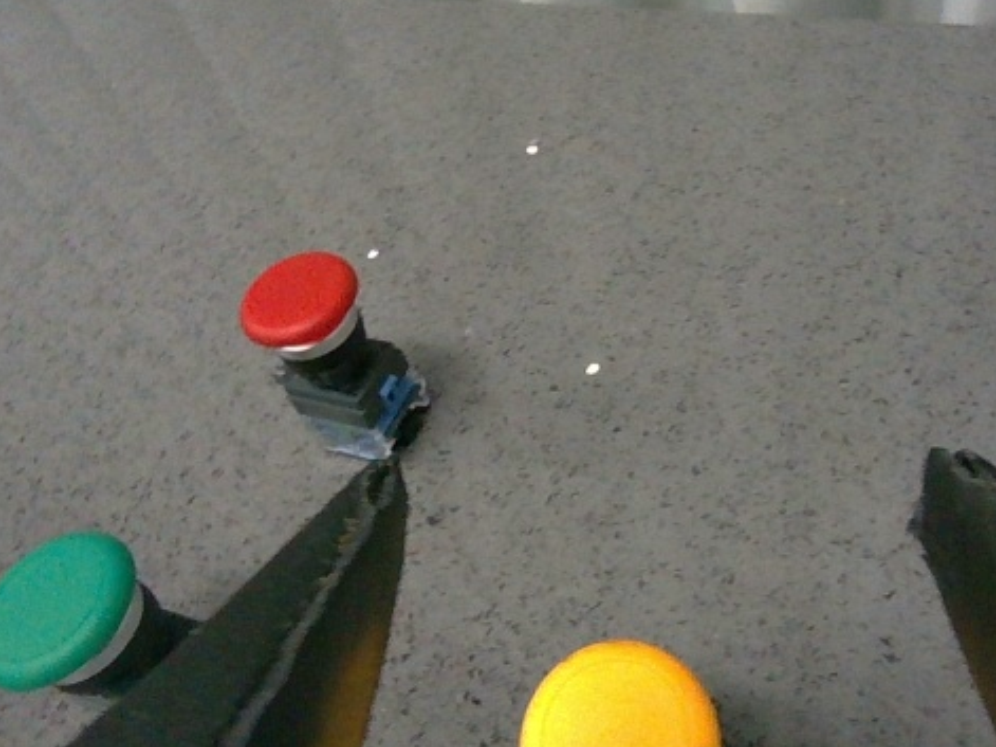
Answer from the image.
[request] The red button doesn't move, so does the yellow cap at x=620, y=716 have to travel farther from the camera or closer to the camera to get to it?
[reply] Farther.
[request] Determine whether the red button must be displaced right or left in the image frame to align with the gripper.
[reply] Right.
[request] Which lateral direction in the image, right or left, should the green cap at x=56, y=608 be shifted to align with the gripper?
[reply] Right.
